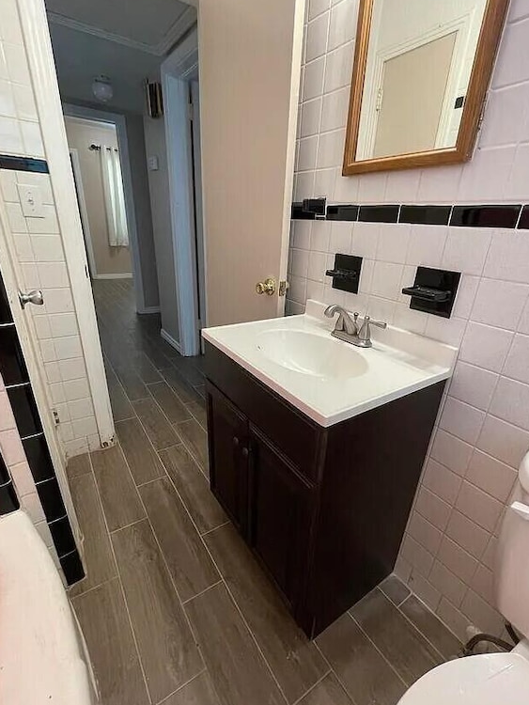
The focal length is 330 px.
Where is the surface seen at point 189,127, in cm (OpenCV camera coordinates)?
(-52, -157, 236)

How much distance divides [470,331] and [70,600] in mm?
1507

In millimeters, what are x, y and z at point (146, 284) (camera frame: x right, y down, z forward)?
(-1385, -798, 3947)

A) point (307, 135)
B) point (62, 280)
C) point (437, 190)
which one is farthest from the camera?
point (62, 280)

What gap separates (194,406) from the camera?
2.20 m

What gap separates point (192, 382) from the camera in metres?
2.51

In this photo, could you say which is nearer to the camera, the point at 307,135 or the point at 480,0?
the point at 480,0

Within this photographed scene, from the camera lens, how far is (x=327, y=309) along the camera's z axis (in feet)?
3.67

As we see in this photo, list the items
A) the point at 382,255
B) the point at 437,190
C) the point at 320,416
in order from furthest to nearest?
the point at 382,255 → the point at 437,190 → the point at 320,416

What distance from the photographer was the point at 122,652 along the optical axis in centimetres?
97

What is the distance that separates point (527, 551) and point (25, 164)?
196 cm

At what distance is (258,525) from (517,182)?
1.18m

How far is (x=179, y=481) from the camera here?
1606 millimetres

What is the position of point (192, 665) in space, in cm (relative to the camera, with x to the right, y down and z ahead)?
(-21, 92, 95)

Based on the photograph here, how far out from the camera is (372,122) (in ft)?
3.22

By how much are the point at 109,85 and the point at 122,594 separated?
3.46 metres

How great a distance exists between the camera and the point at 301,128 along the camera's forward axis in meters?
1.23

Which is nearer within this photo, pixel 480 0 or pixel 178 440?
pixel 480 0

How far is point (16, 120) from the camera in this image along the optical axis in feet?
4.14

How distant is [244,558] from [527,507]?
0.99 meters

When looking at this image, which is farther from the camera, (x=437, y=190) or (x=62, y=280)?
(x=62, y=280)

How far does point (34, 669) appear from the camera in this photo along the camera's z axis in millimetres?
538

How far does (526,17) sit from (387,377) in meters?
0.79
